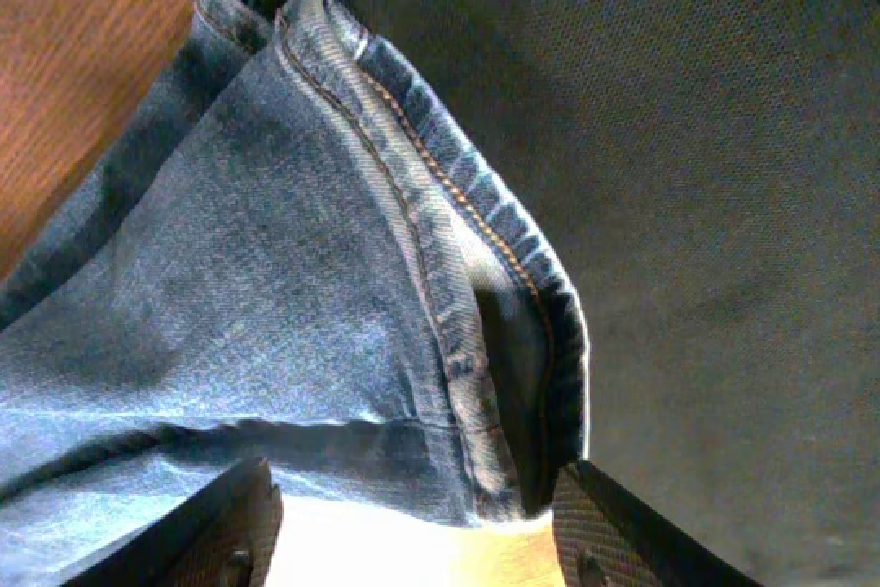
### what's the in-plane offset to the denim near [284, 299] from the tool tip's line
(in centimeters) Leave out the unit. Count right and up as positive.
(-3.4, 1.3)

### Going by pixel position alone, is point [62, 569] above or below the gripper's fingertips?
below

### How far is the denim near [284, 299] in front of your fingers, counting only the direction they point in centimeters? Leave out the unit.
5.1

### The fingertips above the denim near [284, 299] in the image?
no

